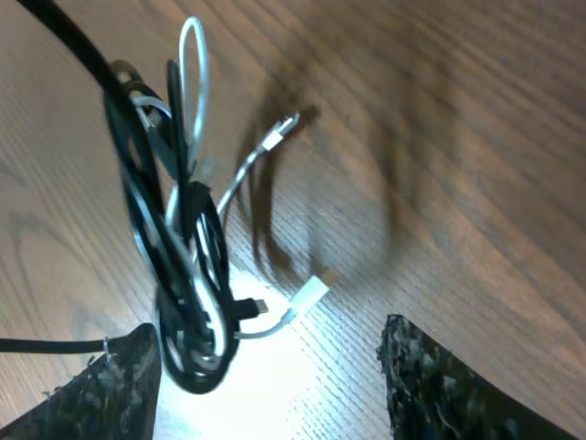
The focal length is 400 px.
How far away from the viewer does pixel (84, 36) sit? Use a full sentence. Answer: In this image, the depth of pixel (84, 36) is roughly 0.308 m.
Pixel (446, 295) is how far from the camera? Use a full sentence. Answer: Relative to the camera, pixel (446, 295) sits at a depth of 0.213 m.
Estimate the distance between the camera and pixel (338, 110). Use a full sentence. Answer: The camera's distance to pixel (338, 110) comes out to 0.234 m.
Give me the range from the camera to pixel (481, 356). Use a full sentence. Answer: Pixel (481, 356) sits 0.207 m from the camera.
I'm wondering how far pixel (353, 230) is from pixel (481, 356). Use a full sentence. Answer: The segment joining pixel (481, 356) and pixel (353, 230) has a length of 0.090 m.
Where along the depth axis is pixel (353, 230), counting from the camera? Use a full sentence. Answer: The picture puts pixel (353, 230) at a depth of 0.230 m.
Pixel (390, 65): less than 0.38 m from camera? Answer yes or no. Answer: Yes.
